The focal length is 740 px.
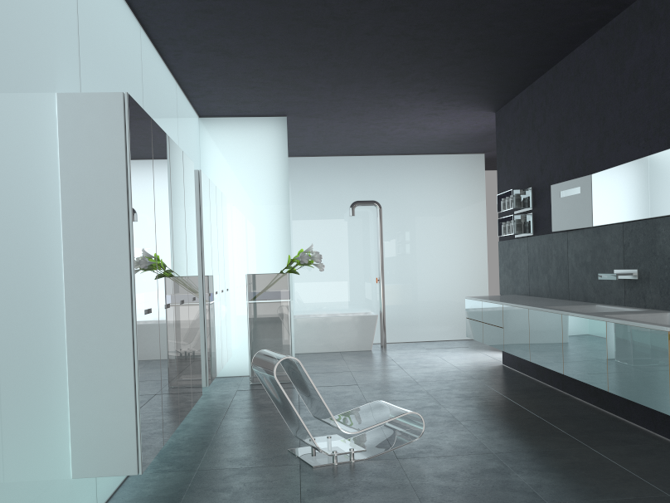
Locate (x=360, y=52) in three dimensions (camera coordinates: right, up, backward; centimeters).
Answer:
(27, 209, -783)

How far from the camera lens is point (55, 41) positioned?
14.3 feet

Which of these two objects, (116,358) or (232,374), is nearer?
(116,358)

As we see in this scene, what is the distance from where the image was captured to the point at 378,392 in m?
8.92

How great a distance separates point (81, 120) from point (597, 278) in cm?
520

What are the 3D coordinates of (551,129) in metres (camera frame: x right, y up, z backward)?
(2.56, 1.44, -8.66)

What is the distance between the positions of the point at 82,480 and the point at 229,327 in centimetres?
554

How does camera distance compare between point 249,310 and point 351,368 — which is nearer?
point 249,310

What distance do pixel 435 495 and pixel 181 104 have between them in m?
6.09

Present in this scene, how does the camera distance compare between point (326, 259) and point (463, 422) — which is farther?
point (326, 259)

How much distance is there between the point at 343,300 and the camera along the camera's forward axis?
1468cm

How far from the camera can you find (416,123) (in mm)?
11685

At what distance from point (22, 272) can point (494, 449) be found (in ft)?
12.8

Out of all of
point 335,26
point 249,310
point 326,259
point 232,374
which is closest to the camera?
point 335,26

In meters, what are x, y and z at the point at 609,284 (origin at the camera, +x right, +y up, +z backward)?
(2.68, -0.32, -7.04)

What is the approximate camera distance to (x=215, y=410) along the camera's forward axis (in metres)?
8.15

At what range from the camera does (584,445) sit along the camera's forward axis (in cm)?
591

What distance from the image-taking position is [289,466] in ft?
18.6

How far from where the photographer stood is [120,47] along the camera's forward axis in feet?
19.7

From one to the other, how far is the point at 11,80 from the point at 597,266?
5678mm

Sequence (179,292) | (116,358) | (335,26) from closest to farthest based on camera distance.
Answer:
(116,358) < (179,292) < (335,26)

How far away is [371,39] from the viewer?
7393 millimetres

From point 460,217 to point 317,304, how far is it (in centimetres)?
339
